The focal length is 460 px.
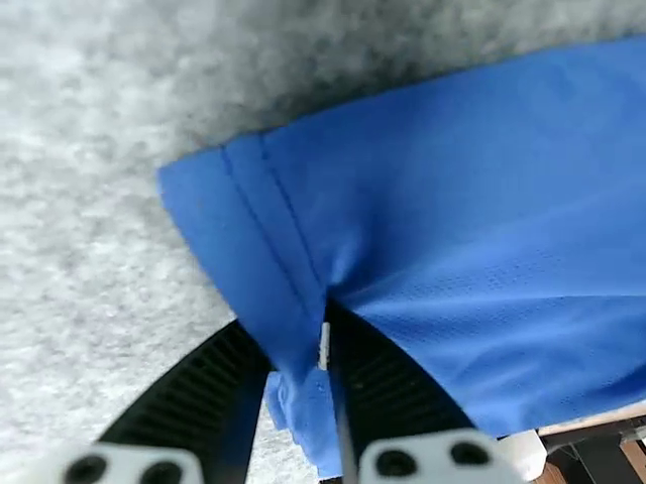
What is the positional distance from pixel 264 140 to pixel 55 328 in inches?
3.06

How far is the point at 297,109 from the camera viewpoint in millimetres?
87

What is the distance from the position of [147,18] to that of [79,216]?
0.04m

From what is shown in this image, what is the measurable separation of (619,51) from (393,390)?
3.05 inches

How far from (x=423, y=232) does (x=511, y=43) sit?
4.2 cm

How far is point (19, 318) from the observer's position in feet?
0.37

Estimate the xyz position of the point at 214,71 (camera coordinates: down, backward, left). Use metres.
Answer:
(-0.028, -0.077, 0.016)

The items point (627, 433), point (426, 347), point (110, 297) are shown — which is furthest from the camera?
point (627, 433)

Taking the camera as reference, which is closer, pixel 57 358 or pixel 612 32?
pixel 612 32

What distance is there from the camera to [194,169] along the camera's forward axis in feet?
0.30

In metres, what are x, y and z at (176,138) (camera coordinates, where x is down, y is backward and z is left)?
(-0.018, -0.085, 0.025)

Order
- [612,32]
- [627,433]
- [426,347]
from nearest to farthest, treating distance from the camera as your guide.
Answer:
1. [612,32]
2. [426,347]
3. [627,433]

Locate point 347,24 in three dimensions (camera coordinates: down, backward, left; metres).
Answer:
(-0.035, -0.076, -0.006)

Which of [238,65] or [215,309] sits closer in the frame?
[238,65]

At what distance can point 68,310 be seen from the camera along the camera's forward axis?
0.12 m

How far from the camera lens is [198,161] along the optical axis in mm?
90

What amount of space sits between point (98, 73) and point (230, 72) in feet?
0.07

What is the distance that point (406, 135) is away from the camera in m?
0.09

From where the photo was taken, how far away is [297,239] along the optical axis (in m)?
0.10

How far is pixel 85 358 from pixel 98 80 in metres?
0.09

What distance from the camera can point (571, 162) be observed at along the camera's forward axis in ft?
0.33

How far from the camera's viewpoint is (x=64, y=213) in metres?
0.09

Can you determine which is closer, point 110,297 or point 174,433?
point 174,433
